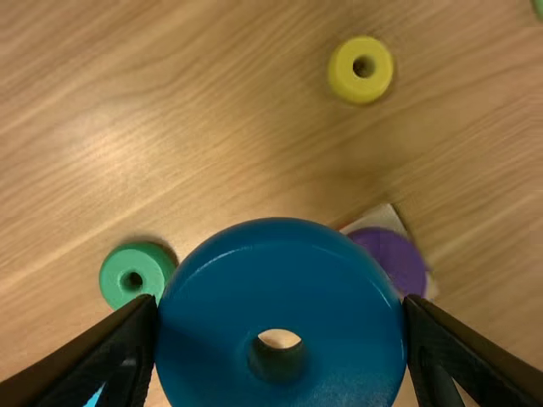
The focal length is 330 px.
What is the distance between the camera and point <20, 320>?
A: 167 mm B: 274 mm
B: 274 mm
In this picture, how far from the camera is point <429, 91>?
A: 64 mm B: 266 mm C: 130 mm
B: 266 mm
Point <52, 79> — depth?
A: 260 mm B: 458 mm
A: 260 mm
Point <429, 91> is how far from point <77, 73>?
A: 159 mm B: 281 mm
B: 281 mm
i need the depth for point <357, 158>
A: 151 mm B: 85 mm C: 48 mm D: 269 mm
D: 269 mm
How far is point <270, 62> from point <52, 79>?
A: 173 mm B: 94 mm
A: 173 mm
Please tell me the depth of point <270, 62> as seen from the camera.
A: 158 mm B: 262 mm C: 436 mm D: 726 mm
B: 262 mm
